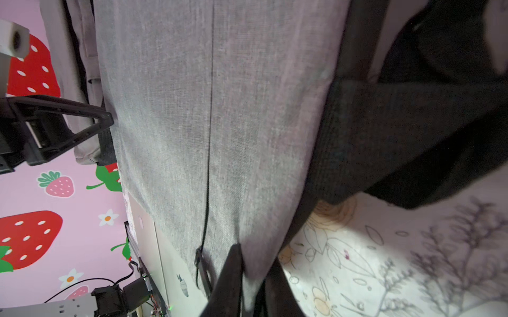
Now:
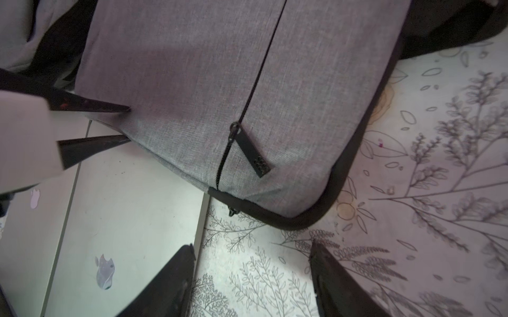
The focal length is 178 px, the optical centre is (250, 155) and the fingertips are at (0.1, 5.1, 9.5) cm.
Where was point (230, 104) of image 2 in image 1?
[196, 222]
